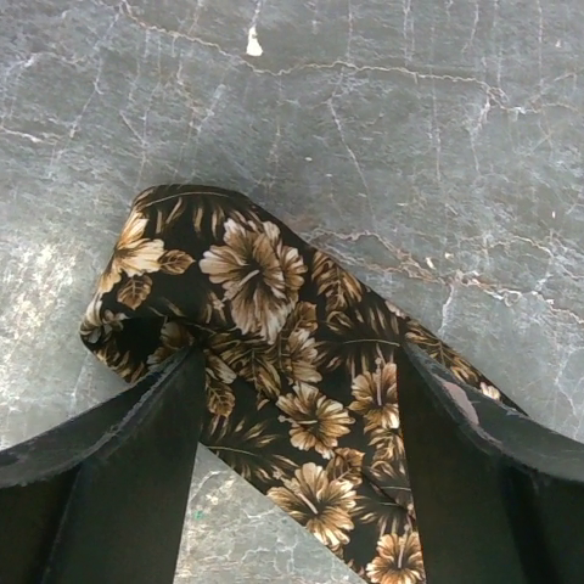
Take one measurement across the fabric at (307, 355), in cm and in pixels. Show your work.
Actual span ≈ 6.5 cm
Edge pixels: (223, 460), (364, 286)
Span in the image = sqrt((364 - 223)^2 + (460 - 286)^2) = 224 px
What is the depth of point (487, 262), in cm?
17.8
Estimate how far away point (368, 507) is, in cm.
16.5
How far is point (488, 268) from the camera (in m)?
0.178
